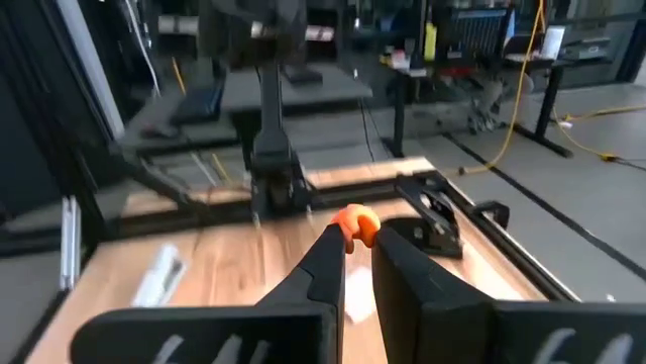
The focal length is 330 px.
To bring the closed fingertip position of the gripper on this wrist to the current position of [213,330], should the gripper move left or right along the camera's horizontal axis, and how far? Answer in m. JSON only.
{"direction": "left", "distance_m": 0.023}

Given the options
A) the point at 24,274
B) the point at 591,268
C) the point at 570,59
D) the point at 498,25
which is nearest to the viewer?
the point at 24,274

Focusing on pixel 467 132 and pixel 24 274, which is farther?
pixel 467 132

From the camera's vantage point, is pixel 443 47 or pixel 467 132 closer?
pixel 443 47

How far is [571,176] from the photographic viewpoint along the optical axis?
246.7 centimetres

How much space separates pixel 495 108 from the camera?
319.1cm

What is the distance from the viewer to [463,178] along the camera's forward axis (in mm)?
2503

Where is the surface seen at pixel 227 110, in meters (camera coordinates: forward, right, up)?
(0.938, -0.293, 0.204)

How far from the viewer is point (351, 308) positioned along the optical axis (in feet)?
1.580

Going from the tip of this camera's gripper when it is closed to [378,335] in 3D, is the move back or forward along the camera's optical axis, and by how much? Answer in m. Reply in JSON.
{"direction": "forward", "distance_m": 0.333}

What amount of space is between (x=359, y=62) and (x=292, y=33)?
132.22 inches

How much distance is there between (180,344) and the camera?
1.40 inches

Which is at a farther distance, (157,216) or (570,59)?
(570,59)

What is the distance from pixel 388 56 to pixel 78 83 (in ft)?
8.330

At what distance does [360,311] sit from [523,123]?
3610 mm

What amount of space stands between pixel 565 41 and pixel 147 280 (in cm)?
317.8

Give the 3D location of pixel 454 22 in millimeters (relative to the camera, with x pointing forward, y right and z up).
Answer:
(2100, 803, 1024)

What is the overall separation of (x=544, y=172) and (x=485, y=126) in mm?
866

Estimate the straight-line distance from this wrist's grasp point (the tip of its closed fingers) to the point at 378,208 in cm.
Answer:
60.5

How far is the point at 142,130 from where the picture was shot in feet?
3.124

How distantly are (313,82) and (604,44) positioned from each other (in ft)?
8.185

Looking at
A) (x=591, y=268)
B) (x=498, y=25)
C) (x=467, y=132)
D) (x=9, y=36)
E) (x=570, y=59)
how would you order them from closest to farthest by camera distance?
1. (x=9, y=36)
2. (x=591, y=268)
3. (x=498, y=25)
4. (x=570, y=59)
5. (x=467, y=132)

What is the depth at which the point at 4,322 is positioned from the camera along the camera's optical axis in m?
0.485

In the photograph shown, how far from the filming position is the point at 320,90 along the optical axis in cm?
105.8

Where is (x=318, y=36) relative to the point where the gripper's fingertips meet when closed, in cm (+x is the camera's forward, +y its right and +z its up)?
(22.6, -2.2, 16.7)

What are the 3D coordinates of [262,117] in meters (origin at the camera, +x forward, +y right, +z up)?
(0.621, -0.127, 0.121)

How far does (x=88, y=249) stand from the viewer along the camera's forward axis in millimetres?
622
